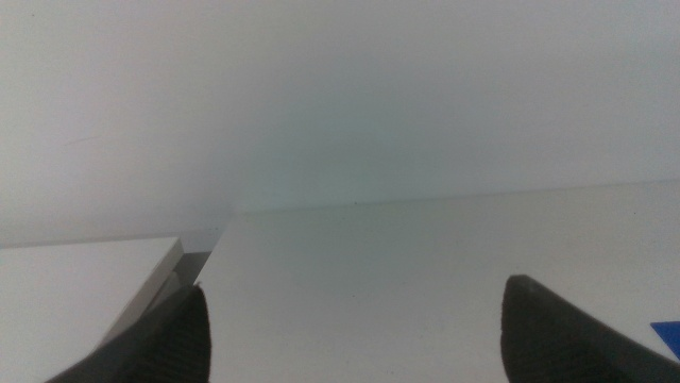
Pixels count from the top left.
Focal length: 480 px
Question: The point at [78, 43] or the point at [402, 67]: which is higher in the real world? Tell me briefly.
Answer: It's the point at [78, 43].

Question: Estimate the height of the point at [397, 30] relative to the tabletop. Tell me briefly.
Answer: It's 221 mm up.

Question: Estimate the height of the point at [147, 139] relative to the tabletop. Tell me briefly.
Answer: It's 118 mm up.

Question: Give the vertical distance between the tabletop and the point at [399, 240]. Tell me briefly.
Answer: It's 0 mm up.

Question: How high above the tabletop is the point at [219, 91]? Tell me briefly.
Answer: Its height is 171 mm.

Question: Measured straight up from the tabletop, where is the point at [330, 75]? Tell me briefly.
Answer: Its height is 177 mm.

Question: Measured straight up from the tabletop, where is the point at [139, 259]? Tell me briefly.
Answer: It's 0 mm up.

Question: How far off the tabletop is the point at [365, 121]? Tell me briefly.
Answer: Its height is 116 mm.

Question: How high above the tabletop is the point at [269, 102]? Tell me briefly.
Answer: Its height is 151 mm.

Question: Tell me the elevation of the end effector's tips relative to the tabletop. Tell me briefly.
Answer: The drop is 196 mm.

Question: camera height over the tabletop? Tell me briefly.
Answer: The camera is at 268 mm.

